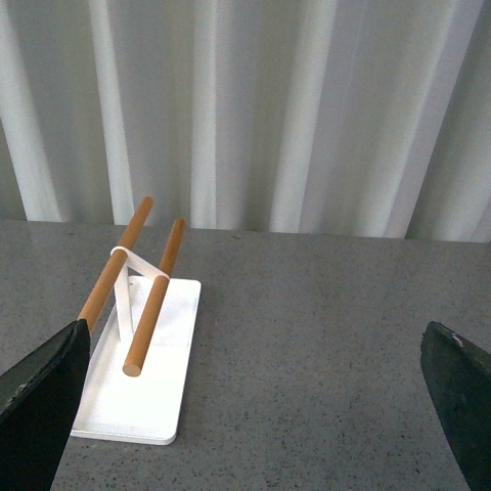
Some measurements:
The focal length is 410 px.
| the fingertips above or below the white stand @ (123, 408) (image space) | above |
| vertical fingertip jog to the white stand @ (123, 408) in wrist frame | 0.263 metres down |
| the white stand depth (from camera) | 0.398 metres |
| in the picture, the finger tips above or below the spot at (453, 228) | below |
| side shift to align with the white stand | 0.098 metres left |
